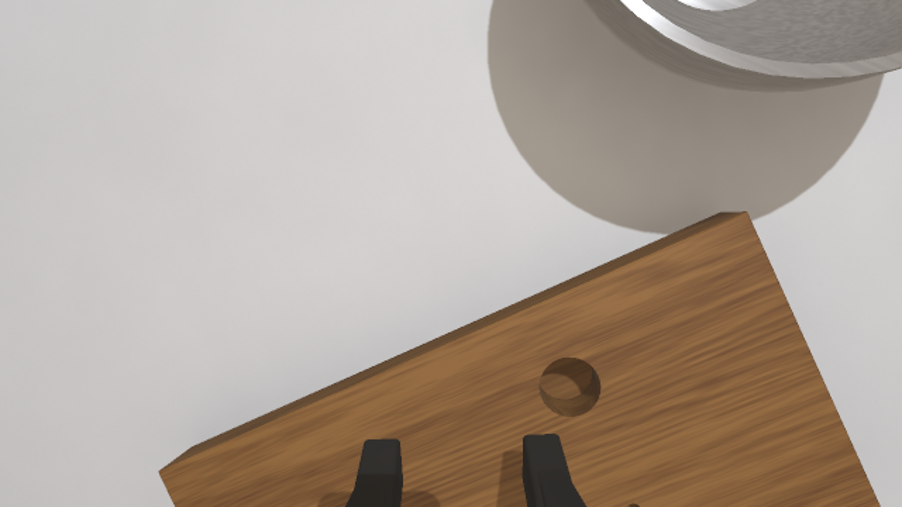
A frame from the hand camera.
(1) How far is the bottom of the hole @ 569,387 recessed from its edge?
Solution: 0.6 inches
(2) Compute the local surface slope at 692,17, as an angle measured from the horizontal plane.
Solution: 36°
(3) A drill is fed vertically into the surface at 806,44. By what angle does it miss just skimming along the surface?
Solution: 40°
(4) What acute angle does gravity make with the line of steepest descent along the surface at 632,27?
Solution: 2°
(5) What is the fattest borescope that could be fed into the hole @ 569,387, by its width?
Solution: 0.7 inches
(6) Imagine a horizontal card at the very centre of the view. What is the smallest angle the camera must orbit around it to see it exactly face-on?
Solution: 6°
